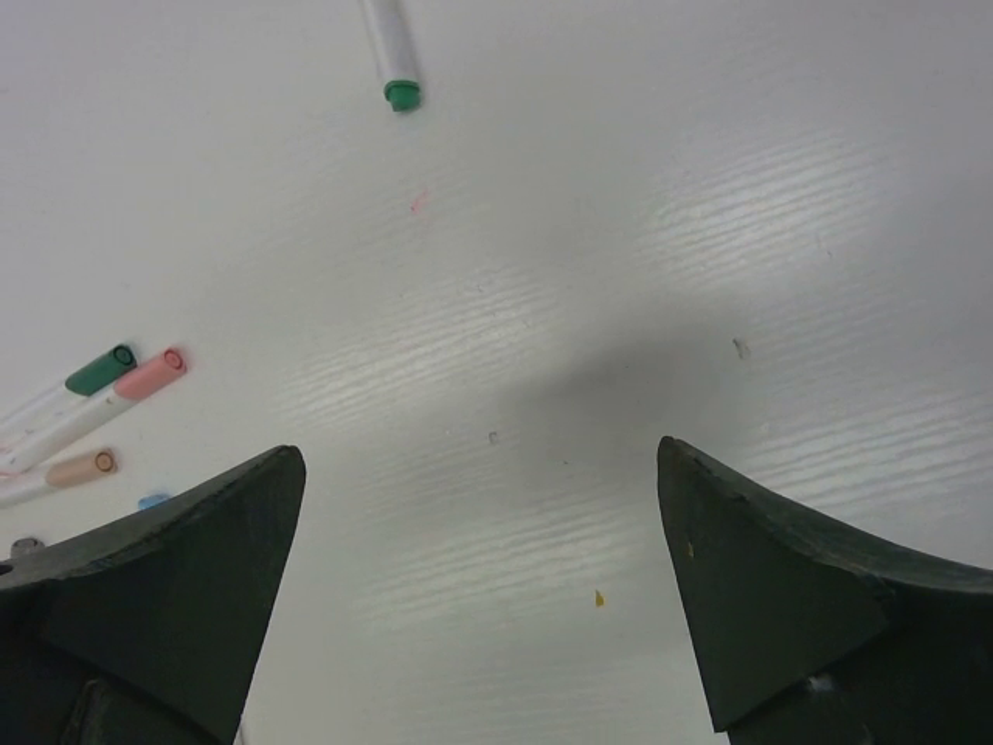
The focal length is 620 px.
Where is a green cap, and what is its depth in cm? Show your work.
Pixel: (101, 371)
Opposite edges: (70, 392), (132, 353)
Apparent size = √((132 - 70)² + (392 - 353)²) = 73 px
Real size ≈ 3.3 cm
Distance from the camera = focal length · real size / apparent size = 620 · 3.3 / 73 = 28.0 cm
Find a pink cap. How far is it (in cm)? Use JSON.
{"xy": [149, 374], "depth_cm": 25.9}
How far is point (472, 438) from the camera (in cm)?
23.1
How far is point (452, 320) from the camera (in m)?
0.228
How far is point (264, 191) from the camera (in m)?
0.243
